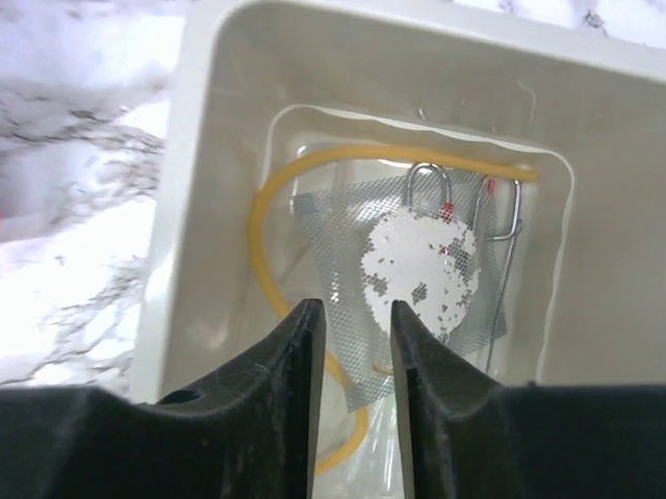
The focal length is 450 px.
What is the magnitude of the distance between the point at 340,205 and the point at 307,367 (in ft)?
0.631

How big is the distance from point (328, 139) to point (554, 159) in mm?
138

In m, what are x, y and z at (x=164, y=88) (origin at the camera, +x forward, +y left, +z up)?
(0.294, 0.105, 0.101)

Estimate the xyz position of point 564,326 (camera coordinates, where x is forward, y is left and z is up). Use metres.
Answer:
(0.245, -0.132, -0.044)

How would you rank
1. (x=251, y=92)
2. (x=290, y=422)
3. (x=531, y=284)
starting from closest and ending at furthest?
(x=290, y=422) → (x=251, y=92) → (x=531, y=284)

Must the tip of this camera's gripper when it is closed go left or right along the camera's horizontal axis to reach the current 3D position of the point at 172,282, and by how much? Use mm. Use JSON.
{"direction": "left", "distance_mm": 61}

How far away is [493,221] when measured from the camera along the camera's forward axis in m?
0.292

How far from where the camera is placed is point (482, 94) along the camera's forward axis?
0.196 metres

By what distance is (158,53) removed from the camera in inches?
11.55

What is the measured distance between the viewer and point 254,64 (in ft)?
0.597

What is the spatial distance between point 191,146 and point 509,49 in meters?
0.115

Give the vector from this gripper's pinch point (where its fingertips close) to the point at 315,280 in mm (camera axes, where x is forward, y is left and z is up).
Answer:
(147, 19, 0)

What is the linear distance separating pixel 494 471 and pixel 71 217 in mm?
319

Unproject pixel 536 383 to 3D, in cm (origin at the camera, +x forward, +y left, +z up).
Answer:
(25.9, -12.2, -8.0)

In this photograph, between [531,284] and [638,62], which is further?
[531,284]

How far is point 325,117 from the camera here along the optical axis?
261mm

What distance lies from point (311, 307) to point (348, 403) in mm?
180

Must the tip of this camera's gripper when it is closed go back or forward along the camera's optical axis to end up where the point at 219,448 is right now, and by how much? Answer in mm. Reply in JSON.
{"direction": "back", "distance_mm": 97}

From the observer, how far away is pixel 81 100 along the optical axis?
0.294 m

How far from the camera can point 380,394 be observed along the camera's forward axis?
292 millimetres

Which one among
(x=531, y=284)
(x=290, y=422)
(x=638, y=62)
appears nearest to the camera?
(x=290, y=422)

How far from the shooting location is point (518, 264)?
0.952 ft

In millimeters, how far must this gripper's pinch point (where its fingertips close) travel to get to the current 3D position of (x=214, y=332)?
89

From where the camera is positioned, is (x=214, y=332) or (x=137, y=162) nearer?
(x=214, y=332)

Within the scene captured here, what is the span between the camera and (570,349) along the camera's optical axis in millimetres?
236

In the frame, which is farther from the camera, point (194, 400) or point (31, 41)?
point (31, 41)

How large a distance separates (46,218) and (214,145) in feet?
0.614
